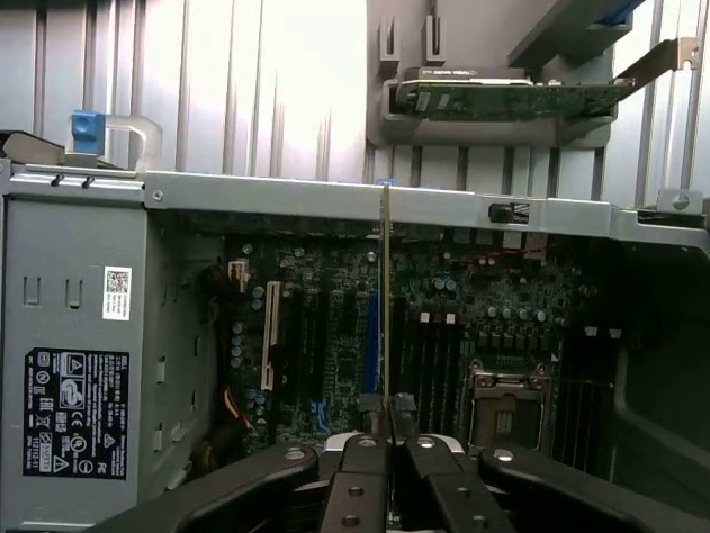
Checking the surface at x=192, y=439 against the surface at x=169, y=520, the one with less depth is the surface at x=169, y=520.
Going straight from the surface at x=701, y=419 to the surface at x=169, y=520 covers 0.336 metres.
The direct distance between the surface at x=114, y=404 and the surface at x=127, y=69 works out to 0.286 metres.
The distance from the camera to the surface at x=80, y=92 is 0.365 metres.
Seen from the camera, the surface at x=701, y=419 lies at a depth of 0.283 metres.
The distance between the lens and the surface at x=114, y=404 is 0.214 metres.
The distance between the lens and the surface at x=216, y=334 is 0.345 metres.
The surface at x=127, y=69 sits 0.366 metres from the camera.
